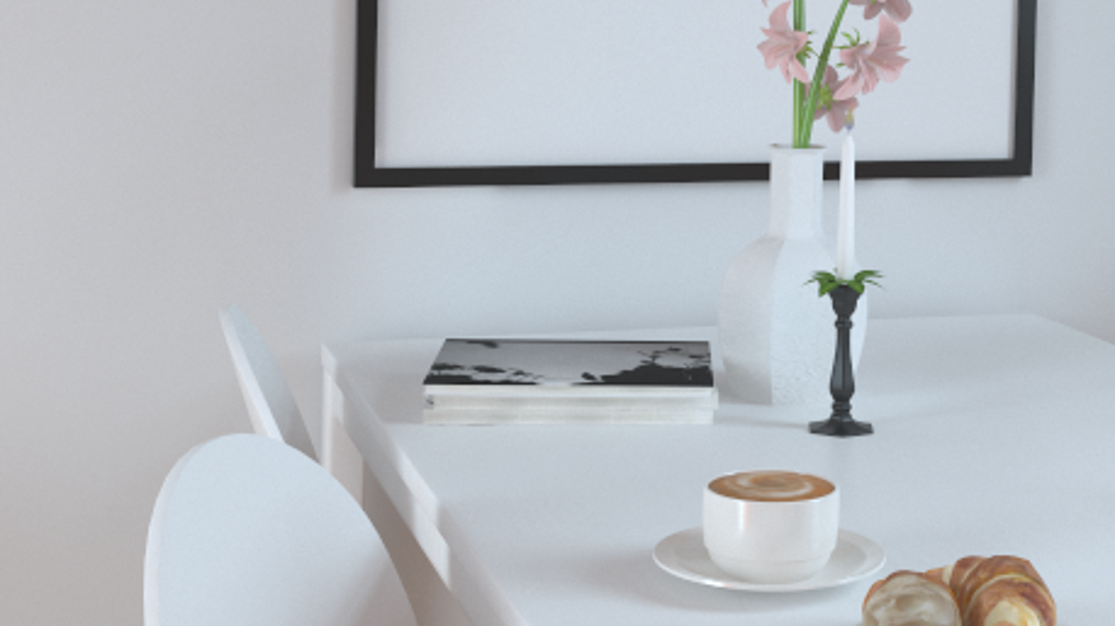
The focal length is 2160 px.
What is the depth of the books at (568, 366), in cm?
201.8
